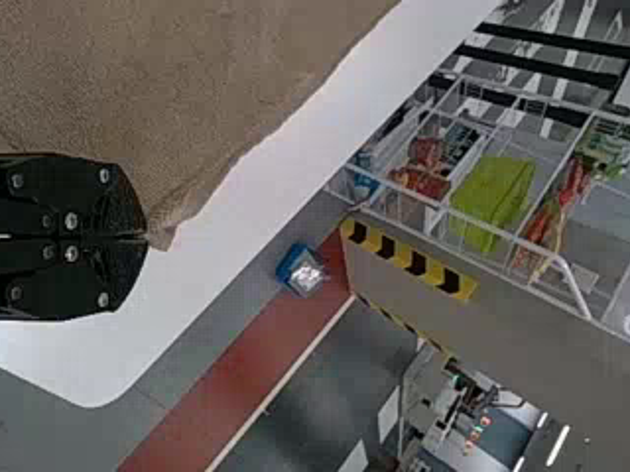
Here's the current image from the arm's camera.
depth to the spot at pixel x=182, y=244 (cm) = 41
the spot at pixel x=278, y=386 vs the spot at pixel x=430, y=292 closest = spot at pixel x=430, y=292
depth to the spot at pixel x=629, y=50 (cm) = 184
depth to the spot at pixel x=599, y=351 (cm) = 188
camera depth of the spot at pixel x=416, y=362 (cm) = 643
